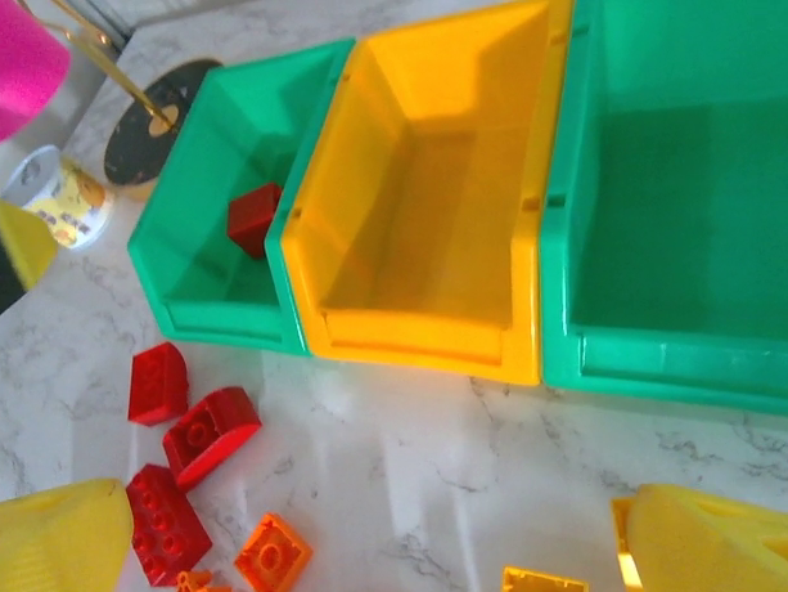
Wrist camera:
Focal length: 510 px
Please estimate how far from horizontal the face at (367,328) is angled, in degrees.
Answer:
55 deg
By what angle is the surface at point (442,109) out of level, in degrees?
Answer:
85 deg
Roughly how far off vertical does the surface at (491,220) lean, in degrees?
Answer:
89 deg
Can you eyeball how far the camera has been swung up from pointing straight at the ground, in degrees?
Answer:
36 deg
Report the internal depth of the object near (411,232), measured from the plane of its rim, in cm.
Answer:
7.6cm
